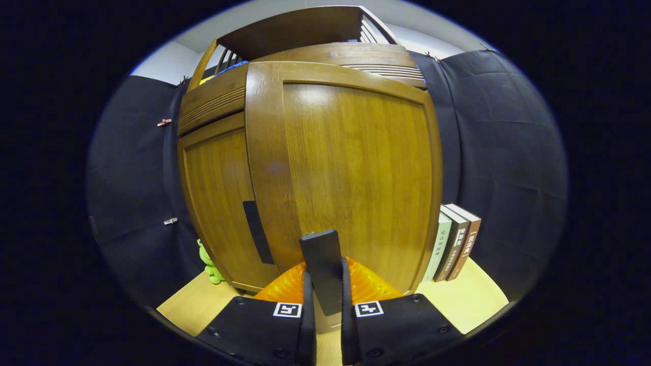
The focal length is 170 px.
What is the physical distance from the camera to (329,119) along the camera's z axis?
0.464 ft

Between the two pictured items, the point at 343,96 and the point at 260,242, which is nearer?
the point at 343,96

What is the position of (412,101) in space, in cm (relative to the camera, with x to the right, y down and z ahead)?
(12.3, -13.8, 17.9)

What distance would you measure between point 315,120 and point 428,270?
0.576 m

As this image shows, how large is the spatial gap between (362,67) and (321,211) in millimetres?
284

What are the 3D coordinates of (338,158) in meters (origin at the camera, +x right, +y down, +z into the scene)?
(0.011, -0.031, 0.152)

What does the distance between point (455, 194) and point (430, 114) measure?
3.062 feet

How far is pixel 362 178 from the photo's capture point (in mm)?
169

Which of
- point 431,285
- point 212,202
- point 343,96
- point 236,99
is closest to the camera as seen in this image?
point 343,96

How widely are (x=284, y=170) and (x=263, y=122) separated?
47mm

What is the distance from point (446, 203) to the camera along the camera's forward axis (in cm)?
83.2

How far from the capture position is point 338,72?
12.9 centimetres

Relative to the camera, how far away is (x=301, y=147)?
135 millimetres

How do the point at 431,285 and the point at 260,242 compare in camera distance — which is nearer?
the point at 260,242

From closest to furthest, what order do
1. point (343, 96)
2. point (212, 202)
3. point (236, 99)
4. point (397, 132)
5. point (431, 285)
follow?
1. point (343, 96)
2. point (397, 132)
3. point (236, 99)
4. point (212, 202)
5. point (431, 285)

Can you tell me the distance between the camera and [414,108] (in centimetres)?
18.4

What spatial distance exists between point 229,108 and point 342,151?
26.2 centimetres

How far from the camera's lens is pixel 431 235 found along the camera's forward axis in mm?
259

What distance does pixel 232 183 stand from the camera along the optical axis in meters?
0.278

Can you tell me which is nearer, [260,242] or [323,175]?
[323,175]

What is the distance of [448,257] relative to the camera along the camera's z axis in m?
0.345

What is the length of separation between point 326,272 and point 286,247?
44mm

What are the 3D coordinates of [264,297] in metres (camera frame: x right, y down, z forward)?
(-0.038, 0.076, 0.072)
